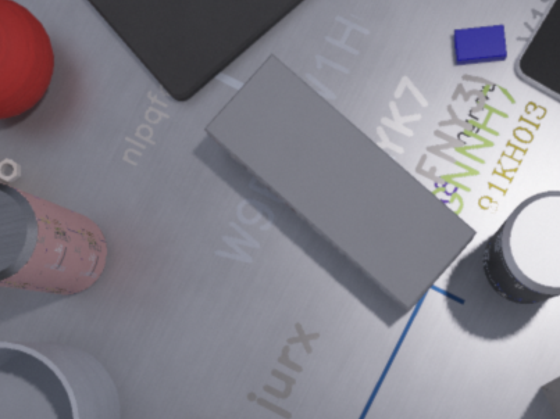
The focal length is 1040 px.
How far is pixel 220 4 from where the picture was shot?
674 millimetres

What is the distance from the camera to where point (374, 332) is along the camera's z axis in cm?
64.8

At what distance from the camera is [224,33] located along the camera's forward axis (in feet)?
2.203

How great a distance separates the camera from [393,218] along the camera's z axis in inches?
23.61

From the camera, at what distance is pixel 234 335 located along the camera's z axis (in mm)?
658

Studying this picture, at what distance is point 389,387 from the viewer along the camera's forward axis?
642 mm
